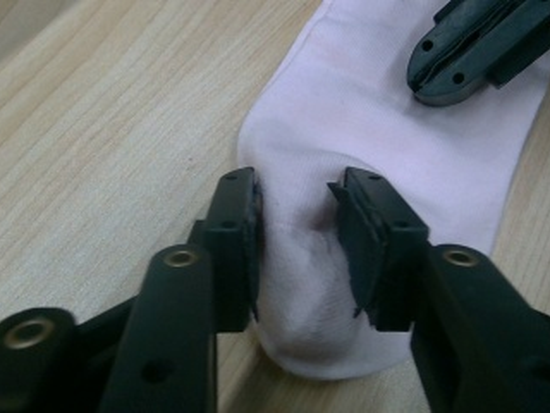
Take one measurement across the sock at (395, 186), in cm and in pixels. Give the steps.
True size ≈ 8.3 cm
Endpoints: (244, 121), (495, 229)
Apparent size = √((495 - 244)² + (229 - 121)²) = 273 px
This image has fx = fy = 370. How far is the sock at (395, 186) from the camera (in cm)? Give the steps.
Depth = focal length × true size / apparent size = 370 × 8.3 / 273 = 11.2 cm
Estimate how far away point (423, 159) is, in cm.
11.6
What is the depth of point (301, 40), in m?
0.135
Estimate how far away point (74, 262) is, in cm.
10.5
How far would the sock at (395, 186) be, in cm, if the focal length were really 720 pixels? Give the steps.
Depth = focal length × true size / apparent size = 720 × 8.3 / 273 = 21.9 cm
